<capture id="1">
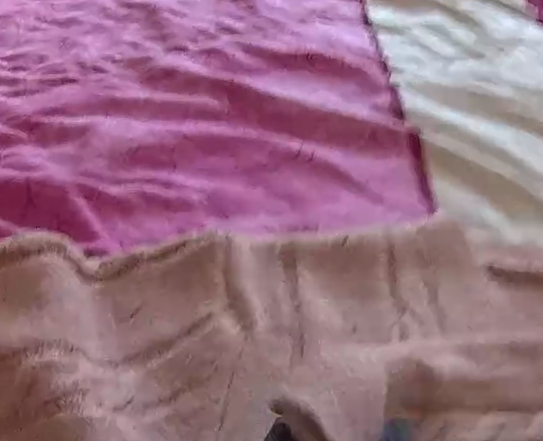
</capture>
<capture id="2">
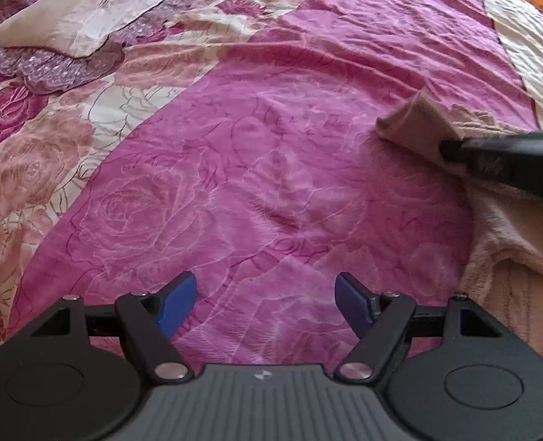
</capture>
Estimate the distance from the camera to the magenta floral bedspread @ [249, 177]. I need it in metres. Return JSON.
{"result_m": 0.225}
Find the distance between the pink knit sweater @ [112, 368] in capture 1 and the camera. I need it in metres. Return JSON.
{"result_m": 0.199}
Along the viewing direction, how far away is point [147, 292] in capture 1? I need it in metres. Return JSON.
{"result_m": 0.231}
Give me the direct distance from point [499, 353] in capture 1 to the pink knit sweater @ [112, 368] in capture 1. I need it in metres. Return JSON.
{"result_m": 0.156}
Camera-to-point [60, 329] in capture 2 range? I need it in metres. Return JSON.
{"result_m": 0.077}
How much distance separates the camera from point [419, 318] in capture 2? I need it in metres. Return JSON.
{"result_m": 0.092}
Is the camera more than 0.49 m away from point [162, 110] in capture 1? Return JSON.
{"result": false}
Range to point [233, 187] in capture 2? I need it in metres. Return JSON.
{"result_m": 0.217}
